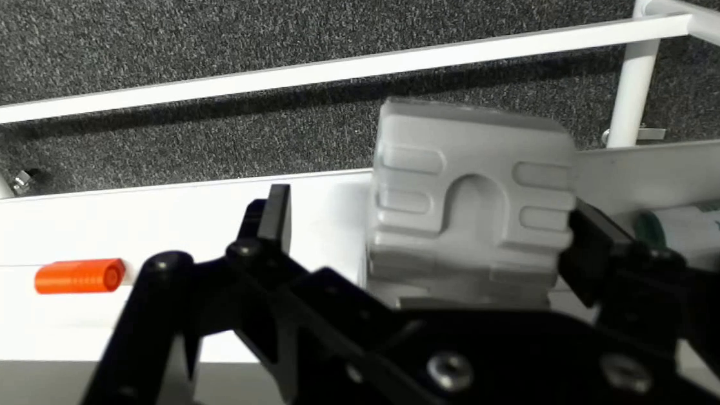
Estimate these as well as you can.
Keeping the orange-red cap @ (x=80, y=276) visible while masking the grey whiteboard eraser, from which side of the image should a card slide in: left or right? right
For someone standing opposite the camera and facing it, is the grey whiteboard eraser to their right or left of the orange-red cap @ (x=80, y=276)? left
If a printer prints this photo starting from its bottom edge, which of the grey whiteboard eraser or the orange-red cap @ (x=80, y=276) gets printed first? the orange-red cap
